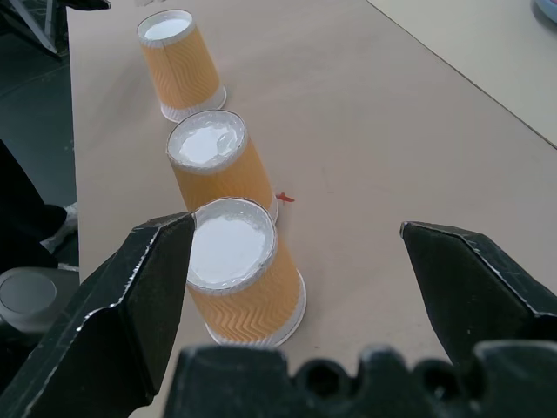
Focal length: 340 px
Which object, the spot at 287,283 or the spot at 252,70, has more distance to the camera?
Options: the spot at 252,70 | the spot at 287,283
the spot at 252,70
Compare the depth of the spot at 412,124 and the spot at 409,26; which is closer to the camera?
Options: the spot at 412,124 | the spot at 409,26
the spot at 412,124
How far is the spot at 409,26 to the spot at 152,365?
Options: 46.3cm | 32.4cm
46.3cm
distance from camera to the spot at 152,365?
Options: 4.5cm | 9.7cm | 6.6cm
6.6cm
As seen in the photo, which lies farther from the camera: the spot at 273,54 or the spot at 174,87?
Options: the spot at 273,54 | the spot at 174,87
the spot at 273,54
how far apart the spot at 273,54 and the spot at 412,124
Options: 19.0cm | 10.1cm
19.0cm
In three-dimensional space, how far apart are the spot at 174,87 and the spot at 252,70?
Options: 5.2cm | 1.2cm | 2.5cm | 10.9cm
10.9cm
